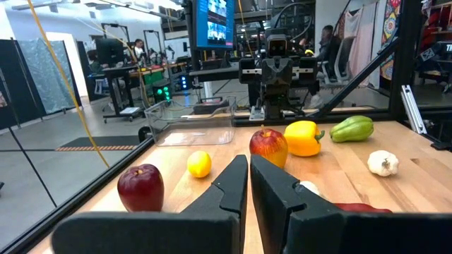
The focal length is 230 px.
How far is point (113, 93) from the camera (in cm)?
436.0
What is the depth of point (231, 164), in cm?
9.4
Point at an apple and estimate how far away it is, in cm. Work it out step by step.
Position in the image: (140, 183)
Opposite edges: (117, 188), (163, 188)
Size in the image = 163 - 117 = 46 px
True size ≈ 6.8 cm
Distance = focal length · true size / size in the image = 230 · 6.8 / 46 = 34.0 cm
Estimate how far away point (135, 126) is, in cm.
396.6
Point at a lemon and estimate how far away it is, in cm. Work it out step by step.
Position in the image: (198, 162)
Opposite edges: (199, 151), (199, 177)
Size in the image = 177 - 151 = 26 px
True size ≈ 5.5 cm
Distance = focal length · true size / size in the image = 230 · 5.5 / 26 = 48.7 cm
